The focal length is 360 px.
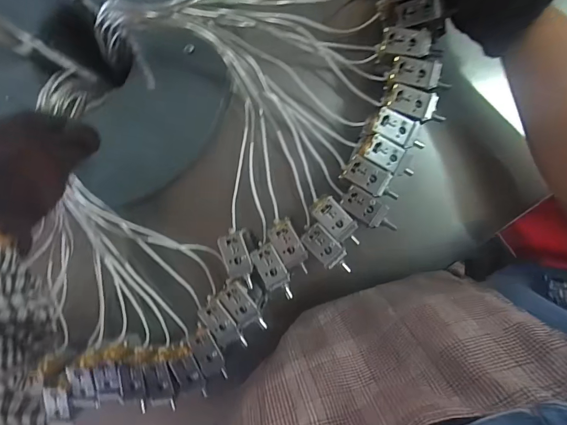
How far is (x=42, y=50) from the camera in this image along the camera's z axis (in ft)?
1.25

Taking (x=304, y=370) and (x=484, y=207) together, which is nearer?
(x=304, y=370)

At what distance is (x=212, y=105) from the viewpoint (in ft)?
1.22

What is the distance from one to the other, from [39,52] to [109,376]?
334 millimetres

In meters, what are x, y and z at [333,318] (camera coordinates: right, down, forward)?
(0.041, 0.087, 0.292)

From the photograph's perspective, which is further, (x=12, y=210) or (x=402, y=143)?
(x=402, y=143)

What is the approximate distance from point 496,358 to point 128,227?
1.063 feet

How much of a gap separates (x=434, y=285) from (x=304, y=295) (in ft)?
0.56

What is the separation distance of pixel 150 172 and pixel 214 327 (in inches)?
6.89

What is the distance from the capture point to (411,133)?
0.31 metres

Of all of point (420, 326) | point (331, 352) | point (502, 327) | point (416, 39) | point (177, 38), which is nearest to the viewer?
point (502, 327)

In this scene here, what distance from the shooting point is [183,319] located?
368 millimetres

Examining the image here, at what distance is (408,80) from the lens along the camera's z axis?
0.30 meters

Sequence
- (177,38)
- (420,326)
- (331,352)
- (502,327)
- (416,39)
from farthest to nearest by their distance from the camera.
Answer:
(177,38), (416,39), (331,352), (420,326), (502,327)

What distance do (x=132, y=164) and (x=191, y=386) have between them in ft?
0.74

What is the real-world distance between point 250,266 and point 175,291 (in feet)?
0.35

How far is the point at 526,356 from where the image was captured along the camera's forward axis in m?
0.20

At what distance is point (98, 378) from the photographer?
32.9 centimetres

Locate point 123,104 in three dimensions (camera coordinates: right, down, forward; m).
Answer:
(-0.164, -0.112, 0.374)

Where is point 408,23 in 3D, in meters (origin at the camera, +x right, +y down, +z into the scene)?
(0.108, -0.162, 0.307)

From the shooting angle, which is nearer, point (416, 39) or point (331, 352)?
point (331, 352)

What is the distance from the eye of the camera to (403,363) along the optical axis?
0.769ft

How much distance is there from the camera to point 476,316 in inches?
9.08
